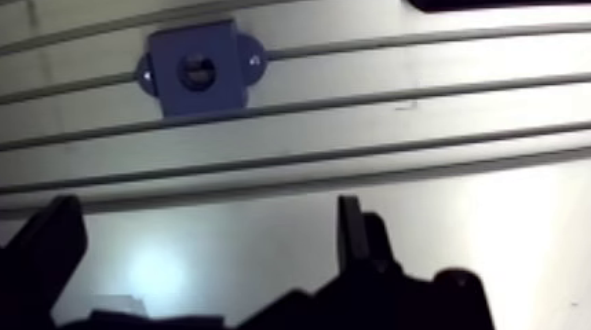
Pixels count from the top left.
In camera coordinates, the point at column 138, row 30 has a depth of 451 millimeters.
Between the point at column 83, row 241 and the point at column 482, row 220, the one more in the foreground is the point at column 83, row 241.
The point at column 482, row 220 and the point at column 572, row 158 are 112 millimeters apart.
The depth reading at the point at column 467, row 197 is 493 millimeters.
